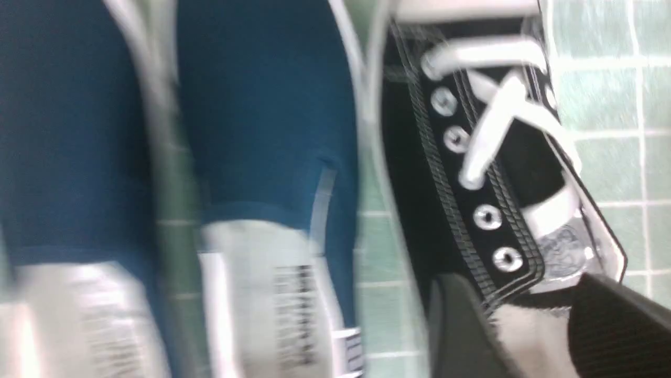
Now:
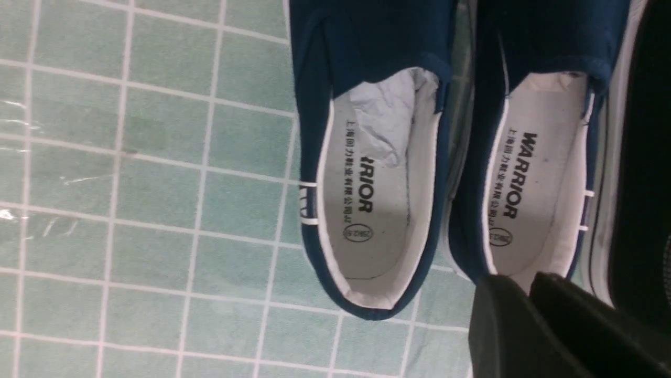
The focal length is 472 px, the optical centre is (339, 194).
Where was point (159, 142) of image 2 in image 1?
out of view
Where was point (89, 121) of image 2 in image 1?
out of view
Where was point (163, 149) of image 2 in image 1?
out of view
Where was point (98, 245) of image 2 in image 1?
out of view
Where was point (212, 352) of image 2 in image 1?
out of view
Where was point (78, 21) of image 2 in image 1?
out of view
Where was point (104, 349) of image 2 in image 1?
out of view
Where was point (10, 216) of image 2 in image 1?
out of view
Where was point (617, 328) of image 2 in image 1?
on the gripper
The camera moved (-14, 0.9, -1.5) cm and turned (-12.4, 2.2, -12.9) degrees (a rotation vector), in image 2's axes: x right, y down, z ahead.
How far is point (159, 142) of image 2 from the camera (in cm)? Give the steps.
In image 1: out of view, so can't triangulate
Depth ≈ 27.8 cm
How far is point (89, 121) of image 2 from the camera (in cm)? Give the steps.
In image 1: out of view, so can't triangulate
Depth ≈ 27.3 cm
